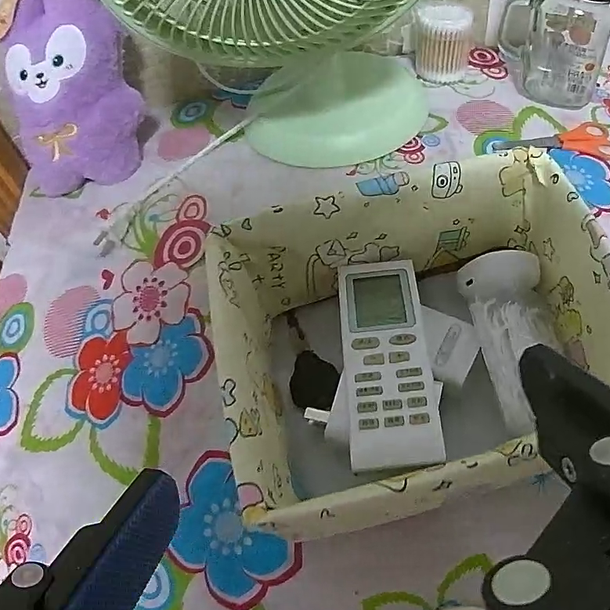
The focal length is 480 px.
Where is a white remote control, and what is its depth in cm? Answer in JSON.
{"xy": [393, 399], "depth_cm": 23.0}
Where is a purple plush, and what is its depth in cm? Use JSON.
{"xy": [80, 117], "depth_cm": 33.2}
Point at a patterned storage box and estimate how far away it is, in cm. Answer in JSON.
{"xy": [272, 261], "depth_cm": 26.4}
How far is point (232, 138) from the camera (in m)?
0.416
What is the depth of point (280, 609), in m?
0.237
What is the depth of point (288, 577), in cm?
24.6
